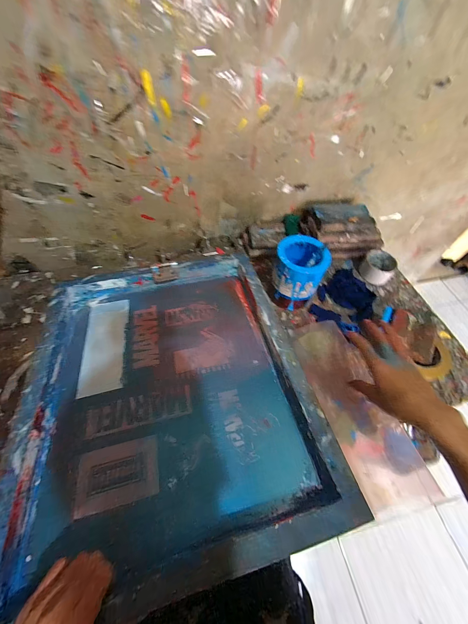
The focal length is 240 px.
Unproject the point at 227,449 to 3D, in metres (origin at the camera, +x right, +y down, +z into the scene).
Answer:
(-0.010, 0.214, 0.379)

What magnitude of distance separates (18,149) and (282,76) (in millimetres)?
512

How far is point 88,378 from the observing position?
17.55 inches

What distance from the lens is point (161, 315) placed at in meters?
0.543

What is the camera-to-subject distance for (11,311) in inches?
22.30

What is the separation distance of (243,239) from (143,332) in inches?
15.40

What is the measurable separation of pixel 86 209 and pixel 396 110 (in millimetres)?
746

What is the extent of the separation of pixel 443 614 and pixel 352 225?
1231 millimetres

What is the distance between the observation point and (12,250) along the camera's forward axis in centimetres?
61.4

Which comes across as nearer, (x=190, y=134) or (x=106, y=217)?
(x=190, y=134)

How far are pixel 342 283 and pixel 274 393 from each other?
34.2 cm

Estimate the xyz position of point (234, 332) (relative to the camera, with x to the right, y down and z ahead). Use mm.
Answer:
(1, 43, 521)

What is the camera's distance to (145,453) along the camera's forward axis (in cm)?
37.1

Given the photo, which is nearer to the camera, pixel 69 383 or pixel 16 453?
pixel 16 453

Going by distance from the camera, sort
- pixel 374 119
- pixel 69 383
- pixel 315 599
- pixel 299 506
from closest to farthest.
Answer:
pixel 299 506
pixel 69 383
pixel 374 119
pixel 315 599

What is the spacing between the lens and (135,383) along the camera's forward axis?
0.446 metres

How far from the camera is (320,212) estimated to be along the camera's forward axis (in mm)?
661

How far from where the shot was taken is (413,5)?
0.413 metres

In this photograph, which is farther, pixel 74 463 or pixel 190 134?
pixel 190 134

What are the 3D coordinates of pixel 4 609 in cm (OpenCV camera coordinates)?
(-24.2, 31.4, 25.7)

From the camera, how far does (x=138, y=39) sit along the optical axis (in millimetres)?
379

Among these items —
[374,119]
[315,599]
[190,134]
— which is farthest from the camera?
[315,599]

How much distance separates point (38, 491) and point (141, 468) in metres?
0.141
